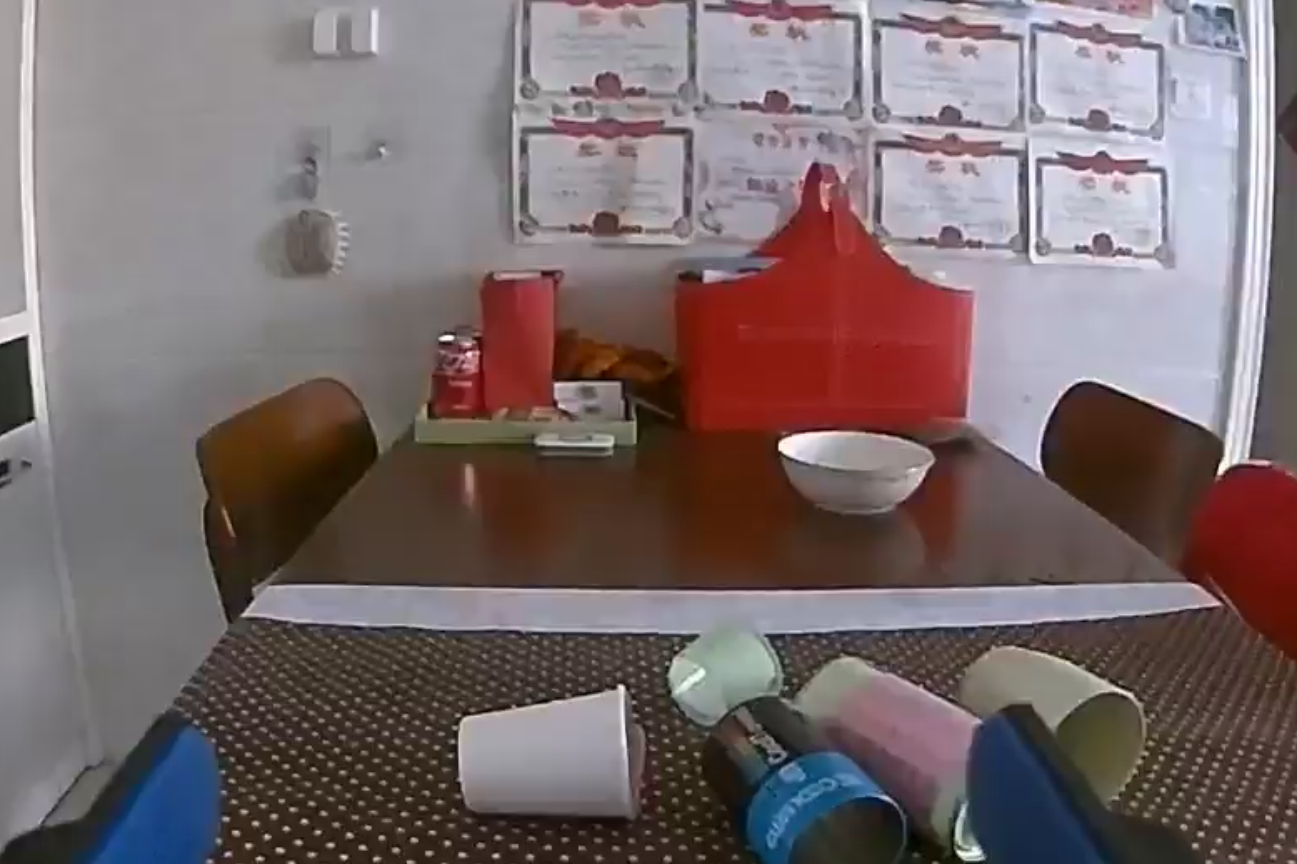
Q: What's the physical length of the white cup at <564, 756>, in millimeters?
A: About 96 mm, I think.
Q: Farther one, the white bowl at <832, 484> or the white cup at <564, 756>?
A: The white bowl sits farther back.
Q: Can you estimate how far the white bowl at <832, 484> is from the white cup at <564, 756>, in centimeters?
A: They're about 61.6 cm apart.
